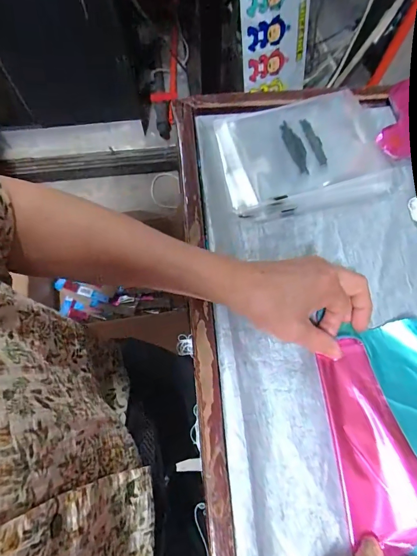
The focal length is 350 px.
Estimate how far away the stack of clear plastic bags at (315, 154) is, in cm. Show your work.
Opposite edges: (230, 201), (392, 161)
Physical size ≈ 20.2 cm
Apparent size = √((392 − 230)² + (201 − 161)²) = 167 px
Depth = focal length × physical size / apparent size = 350 × 20.2 / 167 = 42.3 cm
